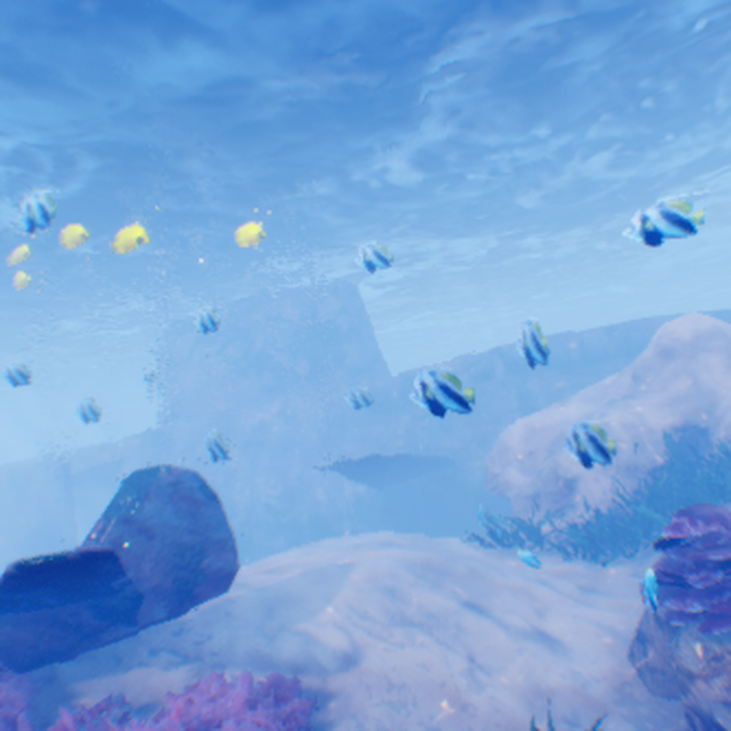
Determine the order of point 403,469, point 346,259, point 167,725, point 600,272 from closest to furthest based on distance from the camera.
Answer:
point 167,725
point 403,469
point 346,259
point 600,272

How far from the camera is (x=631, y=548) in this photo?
12639mm

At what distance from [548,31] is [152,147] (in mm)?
10539

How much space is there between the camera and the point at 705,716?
784cm

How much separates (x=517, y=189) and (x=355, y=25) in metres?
13.6

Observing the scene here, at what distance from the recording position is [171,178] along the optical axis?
20.8m

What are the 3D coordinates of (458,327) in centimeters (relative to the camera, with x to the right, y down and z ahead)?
(864, -368, 6275)

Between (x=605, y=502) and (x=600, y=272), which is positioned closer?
(x=605, y=502)

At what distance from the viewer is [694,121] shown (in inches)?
868

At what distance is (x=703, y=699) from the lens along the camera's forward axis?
7808mm

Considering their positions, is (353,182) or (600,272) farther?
(600,272)

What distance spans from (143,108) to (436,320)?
41809mm

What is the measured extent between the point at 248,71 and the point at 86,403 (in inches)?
319

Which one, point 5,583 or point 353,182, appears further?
point 353,182

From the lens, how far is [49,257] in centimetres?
2648

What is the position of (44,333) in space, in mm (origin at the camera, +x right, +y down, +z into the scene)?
(-17195, -1907, 39315)

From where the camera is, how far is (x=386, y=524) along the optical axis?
23.9m

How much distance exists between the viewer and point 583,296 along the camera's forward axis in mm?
56282

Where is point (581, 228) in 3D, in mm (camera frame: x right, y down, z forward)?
(10895, -6939, 33963)

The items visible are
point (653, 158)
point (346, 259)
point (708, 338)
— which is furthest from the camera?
point (346, 259)

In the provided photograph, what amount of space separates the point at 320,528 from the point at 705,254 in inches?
1404

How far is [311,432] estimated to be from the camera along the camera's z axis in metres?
26.0

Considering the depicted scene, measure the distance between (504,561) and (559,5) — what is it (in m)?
11.6
